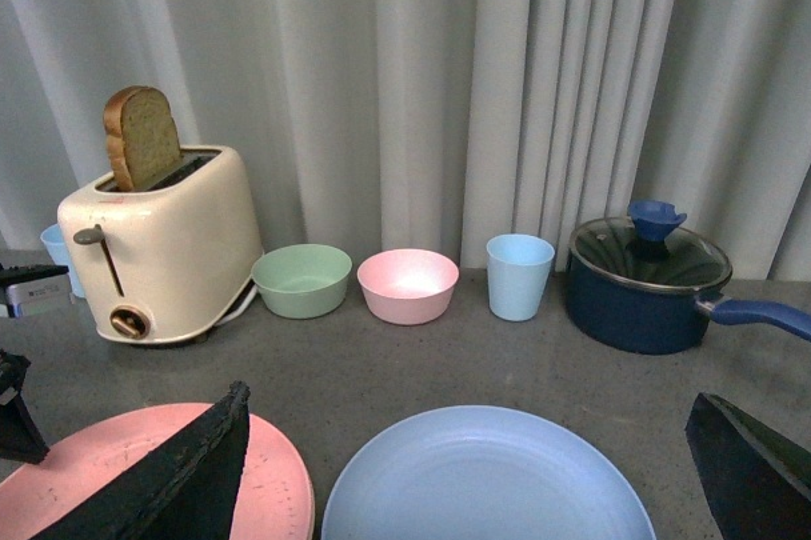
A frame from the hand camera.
For alignment with the light blue round matte plate at x=471, y=503, how should the TCP move across and up or down in its own frame in inches?
right: 1.2; down: 10.7
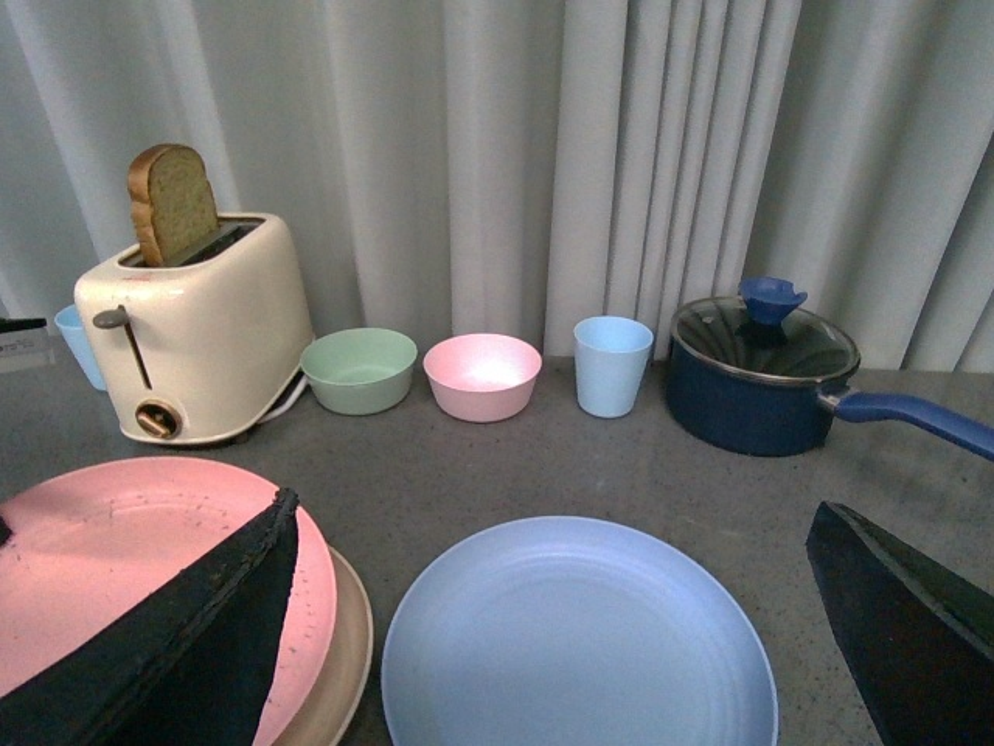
For alignment with the cream-beige round matte plate at x=322, y=721, how should the TCP move across and up or down in its own frame in inches?
left: 4.1; down: 10.1
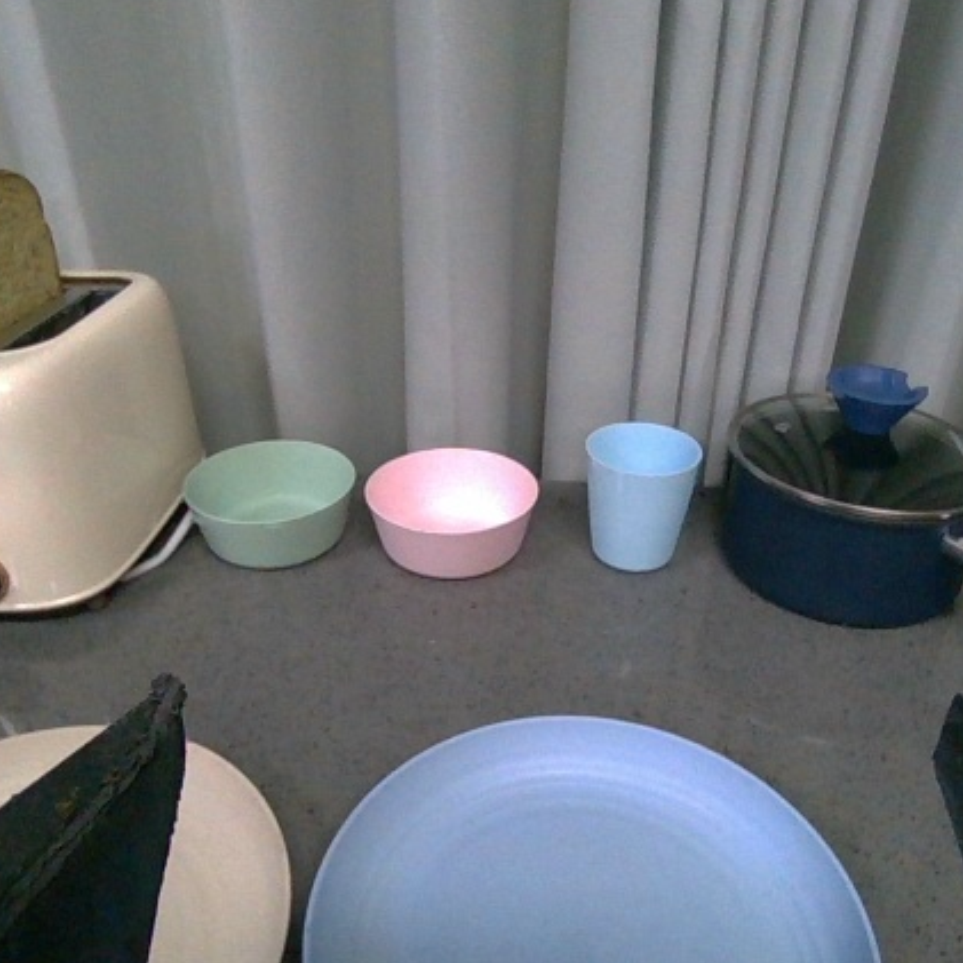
For alignment with the cream-beige round matte plate at x=220, y=927, how should the TCP move across and up or down in its own frame in inches?
left: 4.5; down: 10.4
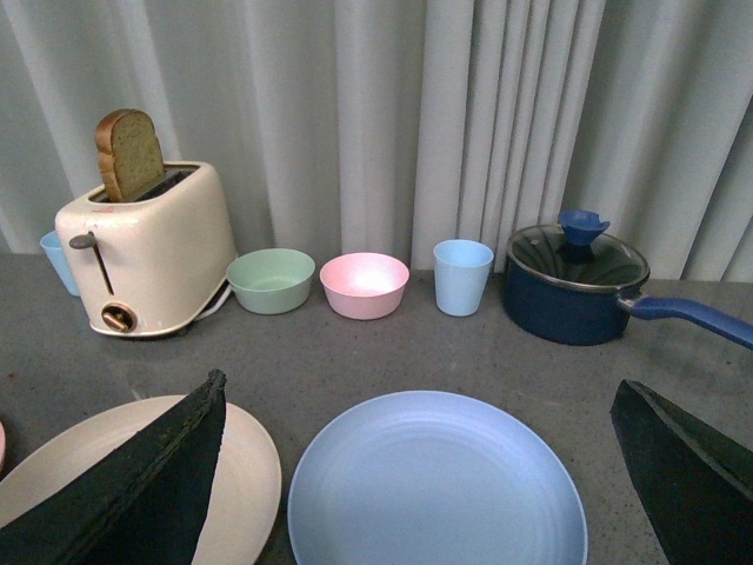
For alignment with the cream-beige round matte plate at x=244, y=503, how should the TCP move across and up or down in its own frame in inches?
left: 4.5; down: 10.4
